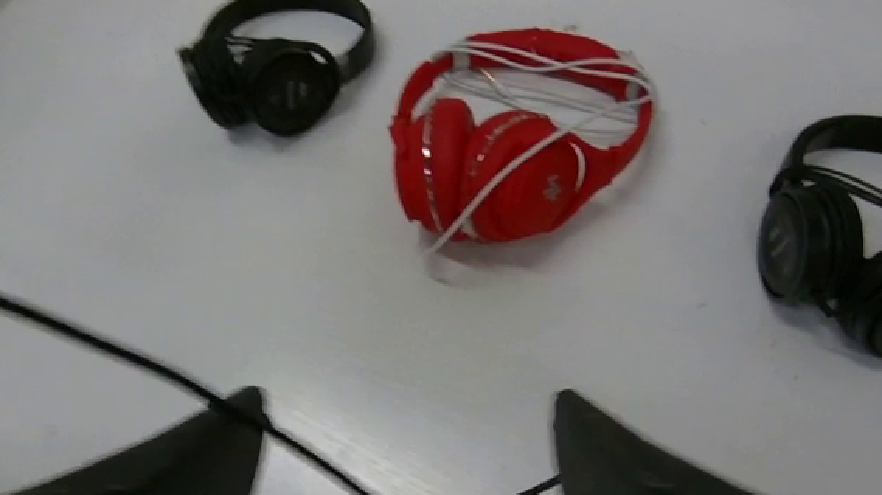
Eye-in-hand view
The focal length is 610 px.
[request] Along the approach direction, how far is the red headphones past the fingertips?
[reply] Close to 9.1 in.
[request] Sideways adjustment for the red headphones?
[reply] Roughly 0.6 in to the right.
